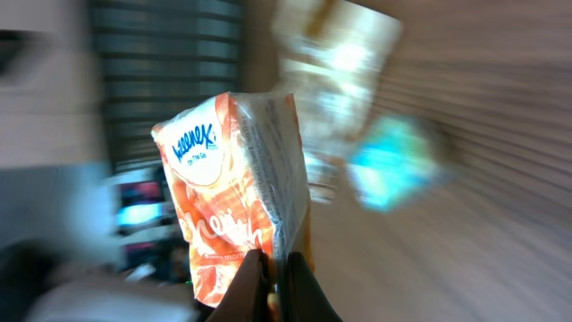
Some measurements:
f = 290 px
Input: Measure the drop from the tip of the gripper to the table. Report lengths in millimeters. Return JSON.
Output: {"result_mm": 153}
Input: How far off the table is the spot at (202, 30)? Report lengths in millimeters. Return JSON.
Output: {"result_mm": 78}
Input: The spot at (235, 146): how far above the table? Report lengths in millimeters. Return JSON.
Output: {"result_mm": 166}
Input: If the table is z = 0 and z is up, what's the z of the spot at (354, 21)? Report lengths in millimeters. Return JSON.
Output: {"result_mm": 26}
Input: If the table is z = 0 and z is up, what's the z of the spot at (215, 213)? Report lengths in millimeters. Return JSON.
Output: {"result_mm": 169}
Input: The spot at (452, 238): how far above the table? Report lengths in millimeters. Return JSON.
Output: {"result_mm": 0}
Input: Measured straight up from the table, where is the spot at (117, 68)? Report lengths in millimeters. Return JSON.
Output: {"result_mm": 217}
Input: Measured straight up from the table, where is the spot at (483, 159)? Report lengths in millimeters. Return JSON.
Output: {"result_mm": 0}
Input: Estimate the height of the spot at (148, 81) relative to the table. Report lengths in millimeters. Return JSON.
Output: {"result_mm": 171}
